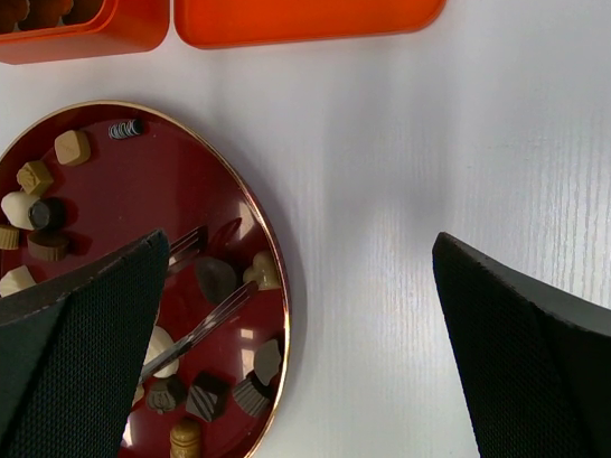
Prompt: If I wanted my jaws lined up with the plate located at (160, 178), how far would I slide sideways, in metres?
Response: left 0.11 metres

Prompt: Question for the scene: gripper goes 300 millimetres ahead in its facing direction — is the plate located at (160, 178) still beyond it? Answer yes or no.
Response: no

